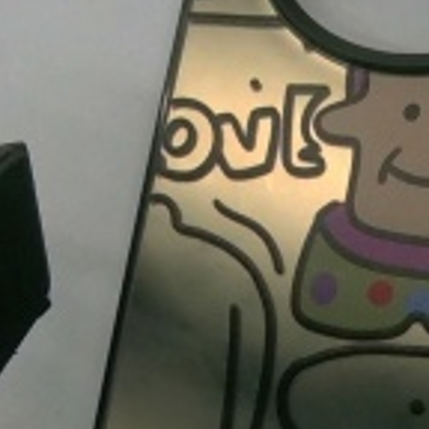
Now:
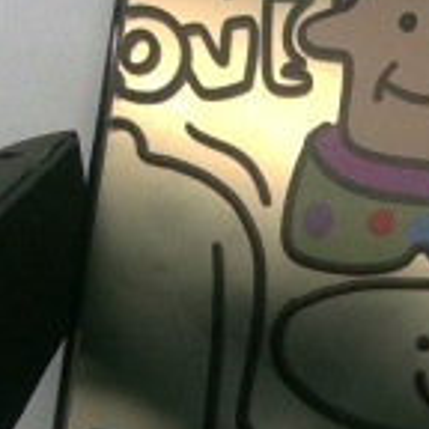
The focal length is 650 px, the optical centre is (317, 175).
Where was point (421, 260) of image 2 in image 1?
[416, 329]
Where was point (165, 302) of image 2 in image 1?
[190, 357]
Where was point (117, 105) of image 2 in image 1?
[158, 183]
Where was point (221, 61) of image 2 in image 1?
[248, 145]
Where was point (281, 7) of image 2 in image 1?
[301, 99]
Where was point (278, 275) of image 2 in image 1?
[286, 337]
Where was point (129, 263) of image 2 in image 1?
[162, 321]
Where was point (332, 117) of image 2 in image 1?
[340, 196]
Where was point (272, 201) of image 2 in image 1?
[285, 270]
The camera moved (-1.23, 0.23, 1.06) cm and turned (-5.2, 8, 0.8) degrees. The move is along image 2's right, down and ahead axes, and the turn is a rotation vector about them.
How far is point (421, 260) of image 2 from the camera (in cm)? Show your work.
In image 1: (416, 329)
Lens distortion: small
Without the rotation = (416, 329) rotated by (5.2, -8, -0.8) degrees = (325, 266)
Disparity in x = 325 - 421 = -96 px
Pixels from centre = 325 - 317 = 8 px
Depth = (focal length × move right - pixels from centre × move ahead) / disparity = (650 × (-1.23) - 8 × 1.06) / (-96) = (-799.5 - 8.48) / (-96) = -807.98 / (-96) = 8.4 cm
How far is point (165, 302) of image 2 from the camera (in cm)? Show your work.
In image 1: (190, 357)
Lens distortion: small
Without the rotation = (190, 357) rotated by (5.2, -8, -0.8) degrees = (99, 303)
Disparity in x = 99 - 165 = -66 px
Pixels from centre = 99 - 317 = -218 px
Depth = (focal length × move right - pixels from centre × move ahead) / disparity = (650 × (-1.23) - (-218) × 1.06) / (-66) = (-799.5 - (-231.08)) / (-66) = -568.42 / (-66) = 8.6 cm
